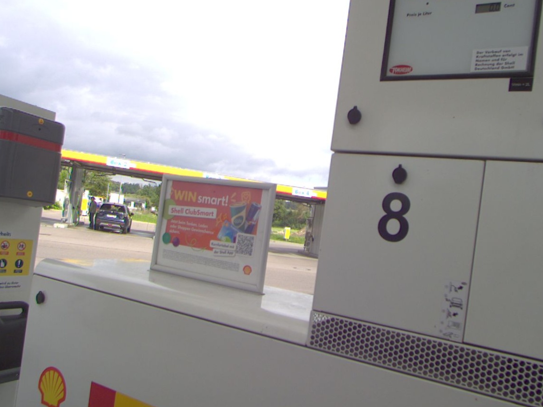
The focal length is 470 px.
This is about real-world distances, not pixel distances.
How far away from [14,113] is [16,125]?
0.20 metres

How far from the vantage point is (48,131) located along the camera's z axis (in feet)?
6.66

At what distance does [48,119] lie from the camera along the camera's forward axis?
2.25m

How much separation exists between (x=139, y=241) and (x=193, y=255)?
399cm

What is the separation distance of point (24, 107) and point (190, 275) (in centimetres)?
1163

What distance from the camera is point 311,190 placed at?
25951 mm

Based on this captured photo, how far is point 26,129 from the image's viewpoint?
78.0 inches

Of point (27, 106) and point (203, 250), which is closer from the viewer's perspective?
point (27, 106)

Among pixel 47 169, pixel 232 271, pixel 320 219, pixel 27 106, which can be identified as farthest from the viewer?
pixel 320 219

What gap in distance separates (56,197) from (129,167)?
74.7ft

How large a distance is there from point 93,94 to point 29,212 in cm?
62

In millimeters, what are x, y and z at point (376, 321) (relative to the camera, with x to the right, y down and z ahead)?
(2026, 2199, 8955)

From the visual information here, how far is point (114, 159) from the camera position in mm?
23715

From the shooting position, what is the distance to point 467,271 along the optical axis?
27.4 m

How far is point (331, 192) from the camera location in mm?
27103

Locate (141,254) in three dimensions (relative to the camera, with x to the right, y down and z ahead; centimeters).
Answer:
(-469, 177, 1690)

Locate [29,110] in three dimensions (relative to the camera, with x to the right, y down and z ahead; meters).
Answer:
(-1.10, -0.41, 2.17)

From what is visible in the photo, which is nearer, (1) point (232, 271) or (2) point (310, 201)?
(1) point (232, 271)

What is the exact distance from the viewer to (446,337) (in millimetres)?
8615

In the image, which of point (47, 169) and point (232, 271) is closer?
point (47, 169)

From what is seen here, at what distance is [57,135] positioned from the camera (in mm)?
2047

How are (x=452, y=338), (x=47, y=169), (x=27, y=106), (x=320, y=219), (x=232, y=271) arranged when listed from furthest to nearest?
(x=320, y=219) > (x=232, y=271) > (x=452, y=338) > (x=27, y=106) > (x=47, y=169)

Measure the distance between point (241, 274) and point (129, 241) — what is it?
8.05 m
